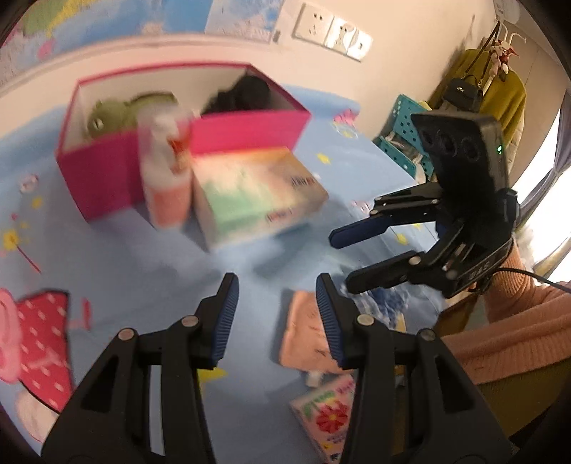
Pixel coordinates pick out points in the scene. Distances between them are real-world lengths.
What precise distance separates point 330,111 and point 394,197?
429 millimetres

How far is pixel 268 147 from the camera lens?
254 millimetres

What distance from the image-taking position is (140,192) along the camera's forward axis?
19.3 cm

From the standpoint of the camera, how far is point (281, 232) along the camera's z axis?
248 millimetres

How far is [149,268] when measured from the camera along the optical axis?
0.176 metres

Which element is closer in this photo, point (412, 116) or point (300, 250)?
point (412, 116)

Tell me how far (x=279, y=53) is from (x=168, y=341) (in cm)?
48.3

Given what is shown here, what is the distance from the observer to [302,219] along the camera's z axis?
9.24 inches

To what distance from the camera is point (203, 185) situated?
182 mm

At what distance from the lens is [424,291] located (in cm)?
26.3

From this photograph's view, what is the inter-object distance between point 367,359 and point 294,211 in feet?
0.530

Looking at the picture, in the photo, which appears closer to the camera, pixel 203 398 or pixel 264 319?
pixel 203 398

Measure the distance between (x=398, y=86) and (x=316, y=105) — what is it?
44.5 centimetres

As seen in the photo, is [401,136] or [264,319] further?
[401,136]

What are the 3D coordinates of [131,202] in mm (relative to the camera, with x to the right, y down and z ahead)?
(-152, -24, 195)

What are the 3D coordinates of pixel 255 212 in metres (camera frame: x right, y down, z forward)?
(-0.018, -0.011, 0.184)

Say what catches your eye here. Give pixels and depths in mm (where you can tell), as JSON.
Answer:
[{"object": "yellow garment", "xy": [500, 96]}, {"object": "orange-white pack", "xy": [168, 168], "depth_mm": 141}, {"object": "peach pack", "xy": [303, 332], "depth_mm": 173}, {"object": "pastel tissue pack", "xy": [257, 193], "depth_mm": 194}, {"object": "floral tissue pack", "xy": [328, 418]}, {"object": "blue gingham scrunchie", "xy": [389, 300], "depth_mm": 215}]

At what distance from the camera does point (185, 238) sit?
0.206m
